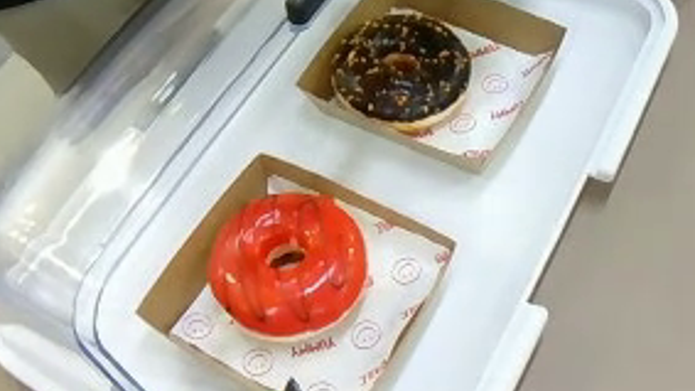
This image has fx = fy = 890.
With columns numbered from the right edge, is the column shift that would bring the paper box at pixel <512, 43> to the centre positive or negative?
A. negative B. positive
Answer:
B
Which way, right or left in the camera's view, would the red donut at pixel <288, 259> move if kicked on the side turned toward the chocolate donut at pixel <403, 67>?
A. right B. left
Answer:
B
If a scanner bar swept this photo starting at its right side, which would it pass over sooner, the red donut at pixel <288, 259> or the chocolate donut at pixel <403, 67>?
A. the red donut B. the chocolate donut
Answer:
B
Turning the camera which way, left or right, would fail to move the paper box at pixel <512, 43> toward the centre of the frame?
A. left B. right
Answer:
A
